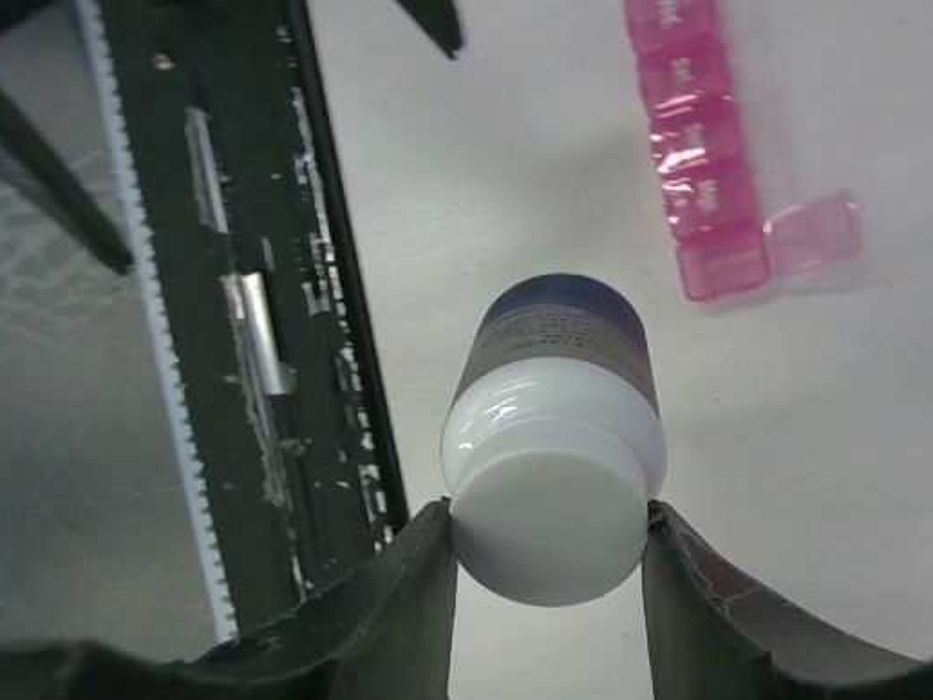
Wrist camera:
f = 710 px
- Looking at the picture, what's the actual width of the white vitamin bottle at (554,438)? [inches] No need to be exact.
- Looks like 2in.
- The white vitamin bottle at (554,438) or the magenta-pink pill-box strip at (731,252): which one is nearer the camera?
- The white vitamin bottle is nearer the lens.
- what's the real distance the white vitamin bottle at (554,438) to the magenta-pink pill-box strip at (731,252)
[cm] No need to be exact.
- The distance is about 22cm.
